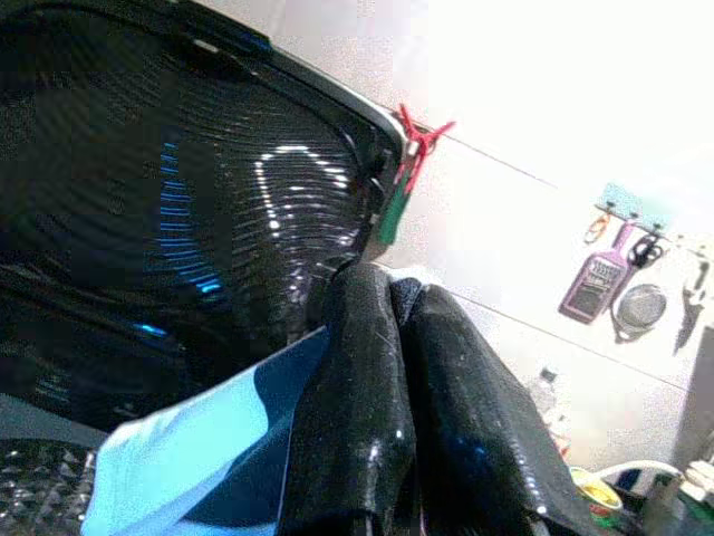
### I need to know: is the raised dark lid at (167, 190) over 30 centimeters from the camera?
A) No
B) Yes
B)

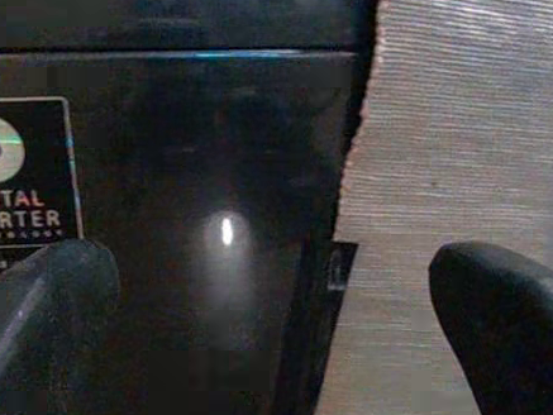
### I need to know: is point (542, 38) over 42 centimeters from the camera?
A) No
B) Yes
A)

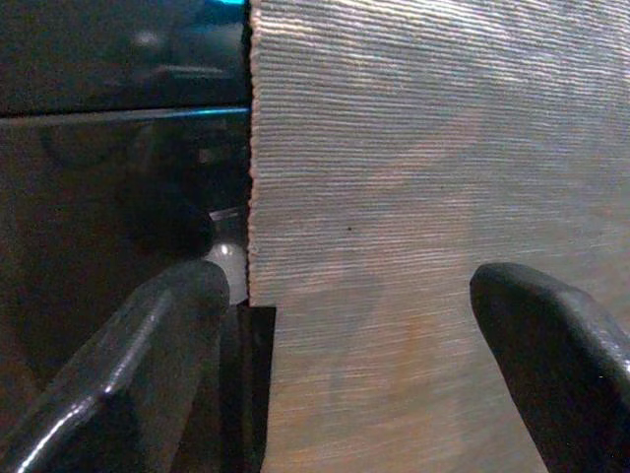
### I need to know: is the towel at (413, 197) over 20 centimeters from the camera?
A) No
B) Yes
A)

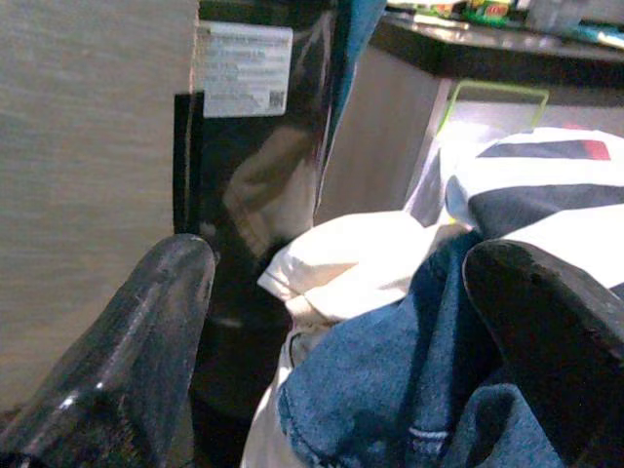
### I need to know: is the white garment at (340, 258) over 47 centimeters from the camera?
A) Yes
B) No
B)

